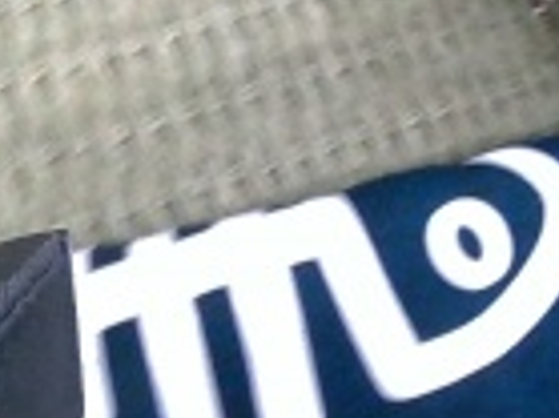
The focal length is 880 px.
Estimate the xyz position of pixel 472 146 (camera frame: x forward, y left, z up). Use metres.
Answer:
(0.263, -0.059, 0.019)

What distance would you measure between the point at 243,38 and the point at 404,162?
6.3 centimetres

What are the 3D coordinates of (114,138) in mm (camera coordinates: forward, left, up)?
(259, 47, 20)

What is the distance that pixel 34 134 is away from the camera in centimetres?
25.8

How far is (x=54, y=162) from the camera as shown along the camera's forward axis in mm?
256

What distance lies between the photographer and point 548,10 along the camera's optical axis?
272mm

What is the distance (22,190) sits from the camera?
252 mm

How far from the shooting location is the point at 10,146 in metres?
0.257

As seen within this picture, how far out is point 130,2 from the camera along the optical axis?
27.6cm

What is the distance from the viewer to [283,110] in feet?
0.869

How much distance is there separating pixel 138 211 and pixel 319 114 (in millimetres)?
61

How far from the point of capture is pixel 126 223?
0.819 feet

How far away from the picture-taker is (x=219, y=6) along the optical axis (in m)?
0.277

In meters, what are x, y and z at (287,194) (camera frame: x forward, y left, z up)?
(0.255, -0.003, 0.004)
